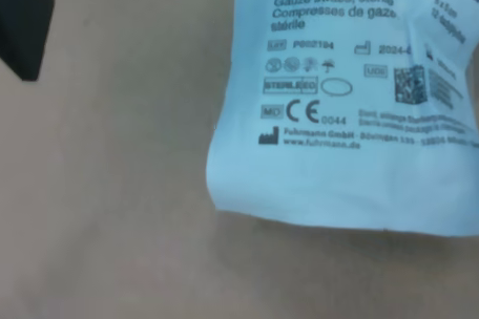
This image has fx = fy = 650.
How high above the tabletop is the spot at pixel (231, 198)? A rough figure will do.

24 mm

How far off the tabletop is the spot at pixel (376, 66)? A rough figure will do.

32 mm

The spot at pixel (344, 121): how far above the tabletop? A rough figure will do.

32 mm

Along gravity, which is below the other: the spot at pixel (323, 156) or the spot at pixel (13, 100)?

The spot at pixel (13, 100)

